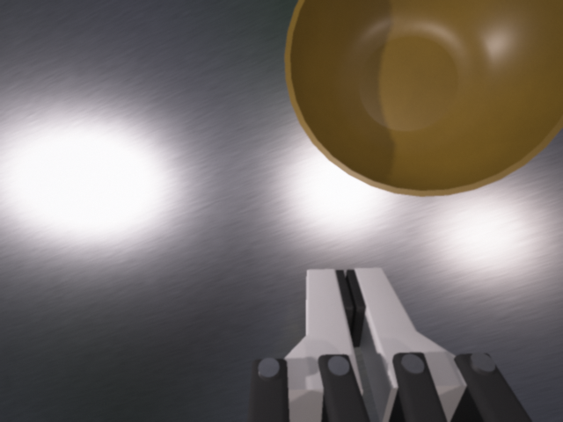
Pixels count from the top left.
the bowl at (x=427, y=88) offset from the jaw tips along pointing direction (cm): 12.8
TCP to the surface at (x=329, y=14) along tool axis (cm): 13.6
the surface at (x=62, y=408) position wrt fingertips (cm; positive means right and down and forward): -18.3, +17.2, +5.4
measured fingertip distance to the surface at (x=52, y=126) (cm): 24.7
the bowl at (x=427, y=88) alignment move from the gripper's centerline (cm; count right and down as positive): +7.0, -4.1
